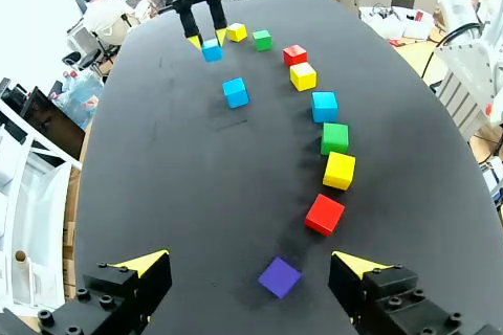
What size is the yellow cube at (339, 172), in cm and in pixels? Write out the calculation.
Real size ≈ 3.9 cm
Edges: (335, 188), (344, 154)
Size in the image = √((344 - 335)² + (188 - 154)²) = 35 px
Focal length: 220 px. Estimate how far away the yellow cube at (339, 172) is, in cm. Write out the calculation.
Depth = focal length × real size / size in the image = 220 × 3.9 / 35 = 24.5 cm
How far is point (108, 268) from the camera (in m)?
0.070
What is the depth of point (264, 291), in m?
0.213
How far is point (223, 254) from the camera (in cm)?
23.9
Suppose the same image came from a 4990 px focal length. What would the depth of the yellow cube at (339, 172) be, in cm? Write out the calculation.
Depth = focal length × real size / size in the image = 4990 × 3.9 / 35 = 556.0 cm
